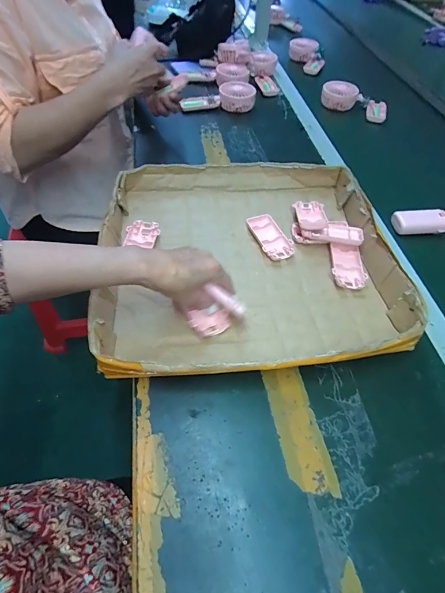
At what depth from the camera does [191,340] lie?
42.6 centimetres

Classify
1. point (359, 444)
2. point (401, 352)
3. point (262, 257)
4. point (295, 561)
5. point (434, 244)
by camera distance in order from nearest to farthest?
point (295, 561)
point (359, 444)
point (401, 352)
point (262, 257)
point (434, 244)

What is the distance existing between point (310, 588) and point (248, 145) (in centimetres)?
74.9

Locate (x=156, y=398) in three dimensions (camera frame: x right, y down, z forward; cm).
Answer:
(-7.7, 11.9, 38.6)

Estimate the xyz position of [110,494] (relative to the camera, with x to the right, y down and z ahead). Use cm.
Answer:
(-14.4, 25.6, 42.7)

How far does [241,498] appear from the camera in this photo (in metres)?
0.33

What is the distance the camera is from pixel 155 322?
445mm

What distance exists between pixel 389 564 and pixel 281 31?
167.0 centimetres

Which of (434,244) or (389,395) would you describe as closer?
(389,395)

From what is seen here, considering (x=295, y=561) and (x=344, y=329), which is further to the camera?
(x=344, y=329)

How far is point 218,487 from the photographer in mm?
338

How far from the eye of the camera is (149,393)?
0.39 m

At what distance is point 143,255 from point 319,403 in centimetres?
26.8

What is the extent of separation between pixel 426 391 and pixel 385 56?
6.352 ft

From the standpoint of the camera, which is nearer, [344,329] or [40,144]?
[344,329]

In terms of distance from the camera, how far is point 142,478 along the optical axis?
13.32 inches

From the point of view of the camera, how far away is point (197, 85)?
93.6 cm

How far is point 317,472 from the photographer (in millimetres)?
350

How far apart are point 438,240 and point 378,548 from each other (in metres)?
0.52

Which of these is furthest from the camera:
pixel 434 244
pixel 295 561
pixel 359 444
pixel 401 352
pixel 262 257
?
pixel 434 244

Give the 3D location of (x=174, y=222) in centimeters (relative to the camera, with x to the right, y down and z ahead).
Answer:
(-8.2, -12.7, 56.6)

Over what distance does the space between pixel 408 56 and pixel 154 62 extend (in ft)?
5.37

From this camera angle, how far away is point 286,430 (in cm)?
37.5
